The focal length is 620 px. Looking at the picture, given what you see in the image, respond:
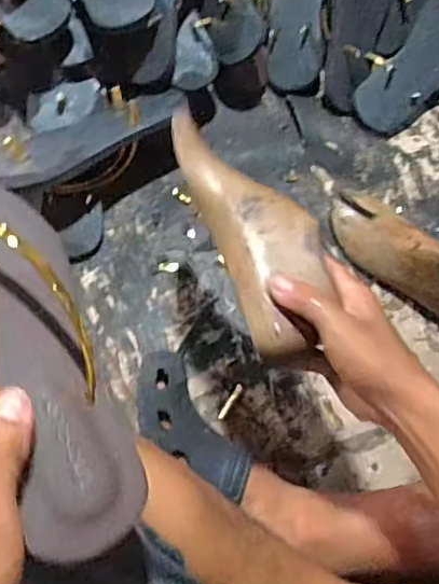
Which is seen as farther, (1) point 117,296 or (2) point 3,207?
(1) point 117,296

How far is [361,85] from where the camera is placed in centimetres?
73.7

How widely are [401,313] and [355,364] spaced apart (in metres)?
0.301

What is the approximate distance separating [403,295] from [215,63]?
35.1 cm

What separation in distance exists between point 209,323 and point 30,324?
0.338m

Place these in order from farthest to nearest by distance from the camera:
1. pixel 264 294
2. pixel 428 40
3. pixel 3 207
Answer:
pixel 428 40 → pixel 264 294 → pixel 3 207

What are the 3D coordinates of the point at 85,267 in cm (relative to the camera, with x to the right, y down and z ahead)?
(-14.9, -2.9, 69.5)

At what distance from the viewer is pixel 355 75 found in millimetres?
738

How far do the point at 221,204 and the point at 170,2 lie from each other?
31.4cm

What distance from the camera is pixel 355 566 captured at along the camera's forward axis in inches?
21.07

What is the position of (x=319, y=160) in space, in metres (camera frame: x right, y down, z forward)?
(0.125, -0.165, 0.749)

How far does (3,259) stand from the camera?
36.2 cm

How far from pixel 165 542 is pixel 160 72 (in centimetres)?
49.1

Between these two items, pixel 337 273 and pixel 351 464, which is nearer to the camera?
pixel 337 273

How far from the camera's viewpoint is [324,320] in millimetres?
439

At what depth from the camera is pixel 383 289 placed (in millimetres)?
699

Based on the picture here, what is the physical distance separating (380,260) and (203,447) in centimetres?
28.5

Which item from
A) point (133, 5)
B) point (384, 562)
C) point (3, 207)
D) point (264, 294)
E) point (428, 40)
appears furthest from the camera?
point (428, 40)

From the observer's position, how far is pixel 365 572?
0.533 m

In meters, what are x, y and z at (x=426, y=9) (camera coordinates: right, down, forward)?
(0.263, -0.359, 0.740)

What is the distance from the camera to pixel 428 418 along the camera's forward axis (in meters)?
0.417

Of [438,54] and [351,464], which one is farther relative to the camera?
[438,54]

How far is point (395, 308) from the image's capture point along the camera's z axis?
707mm
